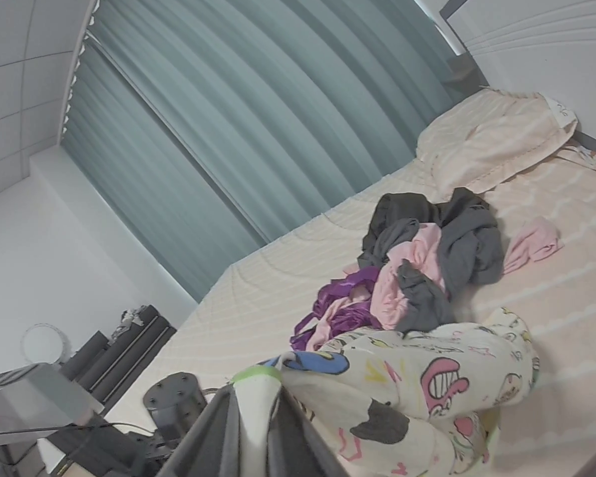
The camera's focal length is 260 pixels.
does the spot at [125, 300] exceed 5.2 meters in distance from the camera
nope
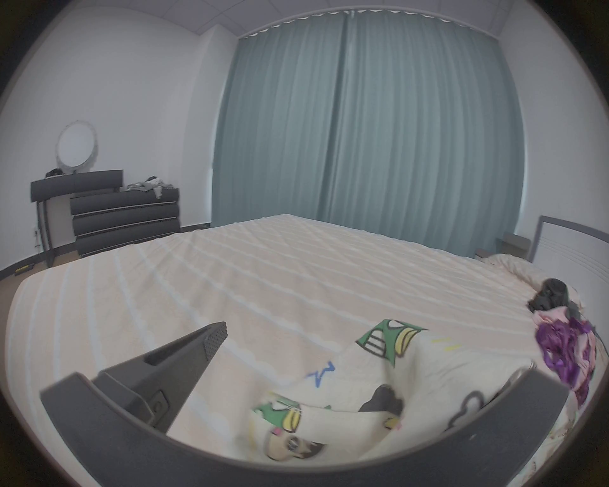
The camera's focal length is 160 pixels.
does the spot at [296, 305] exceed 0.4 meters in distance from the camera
nope
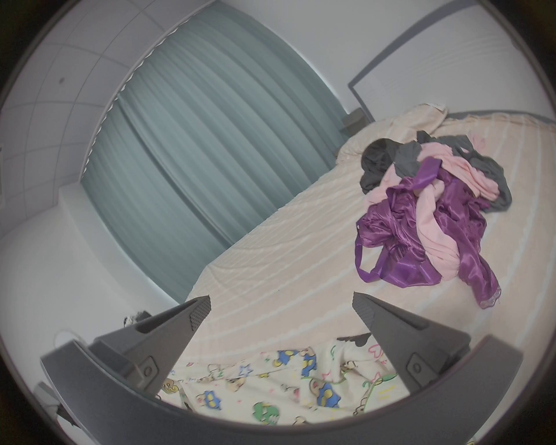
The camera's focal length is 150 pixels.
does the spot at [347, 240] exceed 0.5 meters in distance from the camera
nope
